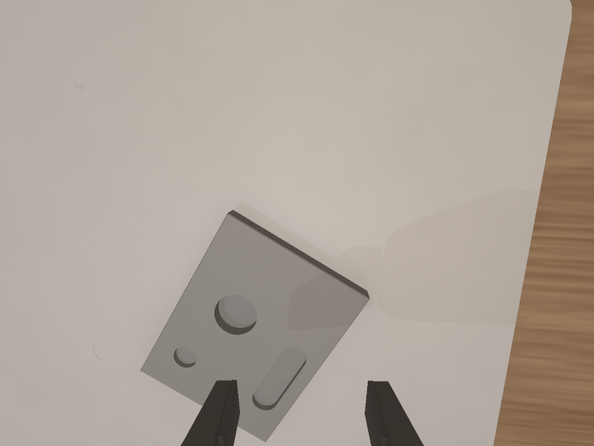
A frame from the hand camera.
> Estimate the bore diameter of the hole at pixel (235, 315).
21 millimetres
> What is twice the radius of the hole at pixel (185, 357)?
12 millimetres
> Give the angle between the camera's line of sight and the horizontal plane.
77°
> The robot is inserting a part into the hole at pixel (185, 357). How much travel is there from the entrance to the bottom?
3 millimetres
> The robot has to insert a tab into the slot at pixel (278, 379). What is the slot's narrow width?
13 millimetres
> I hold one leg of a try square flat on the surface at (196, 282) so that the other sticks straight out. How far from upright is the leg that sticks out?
0°
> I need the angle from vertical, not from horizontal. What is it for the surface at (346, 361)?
90°
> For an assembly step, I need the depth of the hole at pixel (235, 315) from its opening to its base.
6 millimetres
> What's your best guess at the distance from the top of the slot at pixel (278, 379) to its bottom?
3 millimetres
